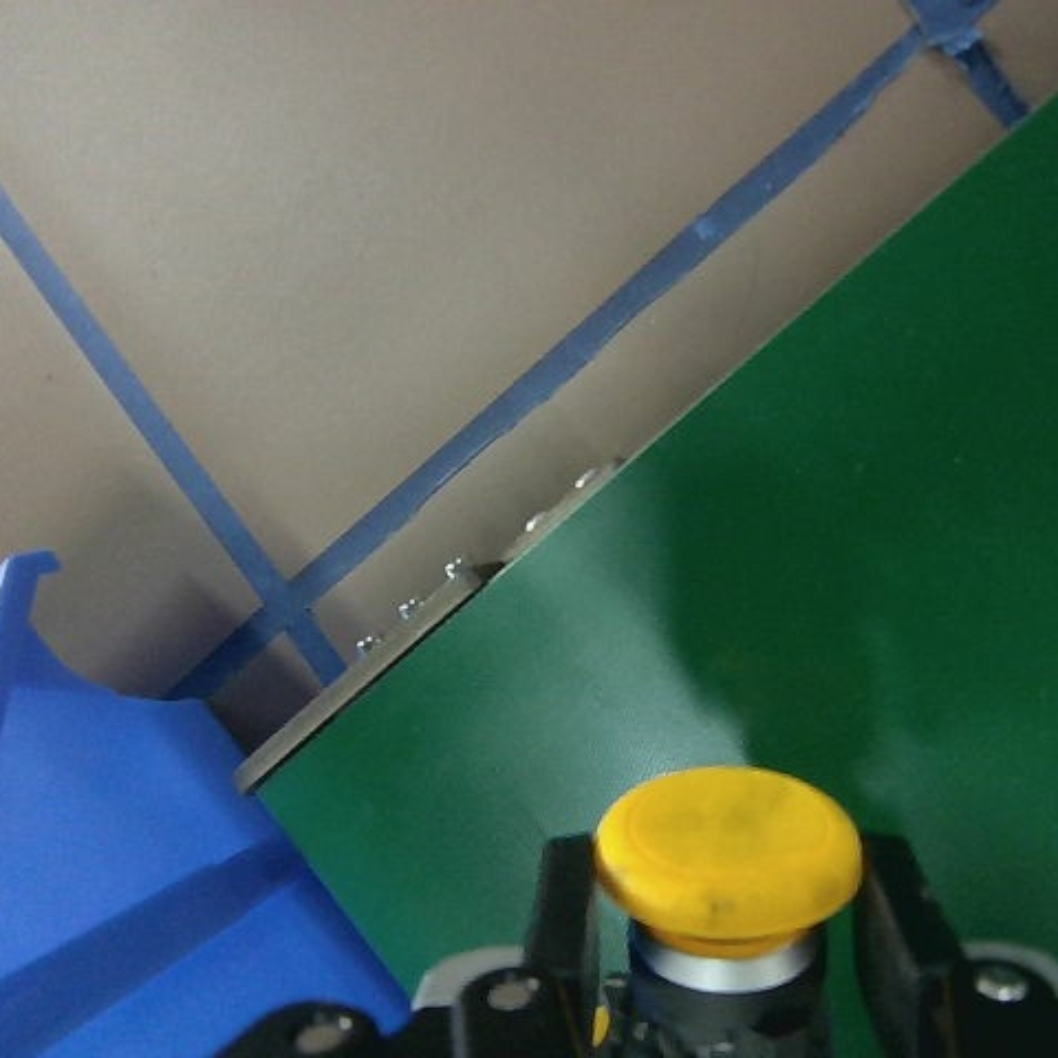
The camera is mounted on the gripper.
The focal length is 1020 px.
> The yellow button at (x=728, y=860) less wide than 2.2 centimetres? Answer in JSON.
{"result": false}
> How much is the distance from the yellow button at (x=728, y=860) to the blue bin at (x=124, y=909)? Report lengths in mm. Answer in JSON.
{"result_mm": 153}
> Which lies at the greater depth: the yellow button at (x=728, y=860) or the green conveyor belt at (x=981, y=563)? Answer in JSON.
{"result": "green conveyor belt"}
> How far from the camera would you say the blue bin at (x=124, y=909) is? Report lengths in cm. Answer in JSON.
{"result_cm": 22.1}
